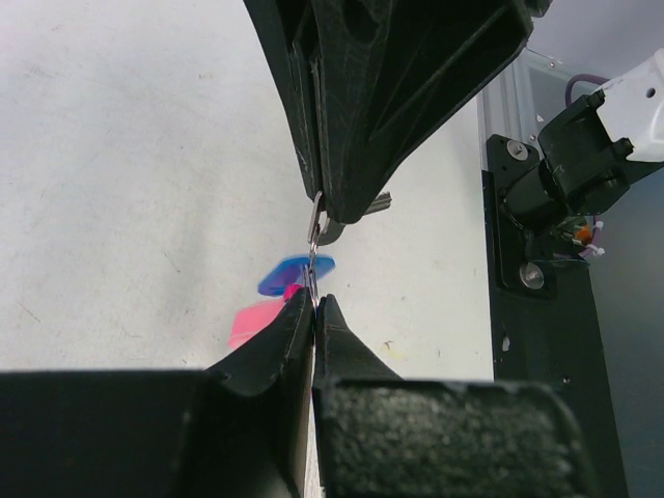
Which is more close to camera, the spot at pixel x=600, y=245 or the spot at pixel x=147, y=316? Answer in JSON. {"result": "spot at pixel x=147, y=316"}
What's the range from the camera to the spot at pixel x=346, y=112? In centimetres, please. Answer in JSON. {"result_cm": 9.8}
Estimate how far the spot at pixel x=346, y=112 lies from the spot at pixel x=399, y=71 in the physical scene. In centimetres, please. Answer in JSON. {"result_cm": 1.6}
